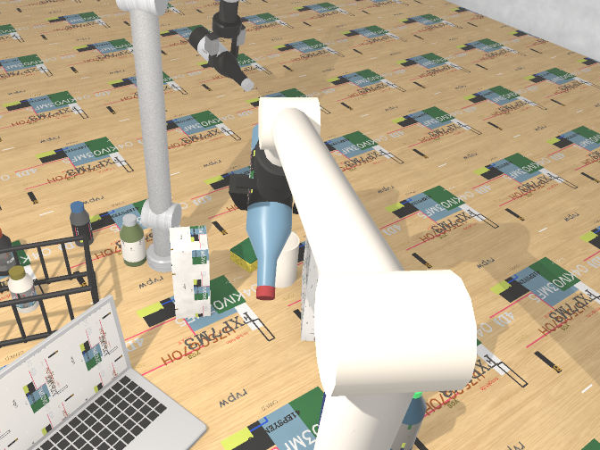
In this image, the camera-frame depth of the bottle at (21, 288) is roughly 1153 mm.
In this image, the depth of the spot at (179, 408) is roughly 1037 mm.
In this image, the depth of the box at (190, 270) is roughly 1138 mm.
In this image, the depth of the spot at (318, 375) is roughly 1134 mm.
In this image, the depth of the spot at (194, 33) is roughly 1534 mm.
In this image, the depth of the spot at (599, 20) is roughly 2477 mm.
